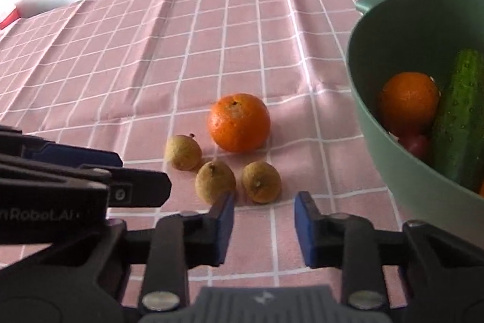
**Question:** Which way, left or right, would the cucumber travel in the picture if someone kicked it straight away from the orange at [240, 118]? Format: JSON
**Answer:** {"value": "right"}

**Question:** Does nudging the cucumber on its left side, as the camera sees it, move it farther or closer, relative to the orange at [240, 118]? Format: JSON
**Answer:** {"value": "farther"}

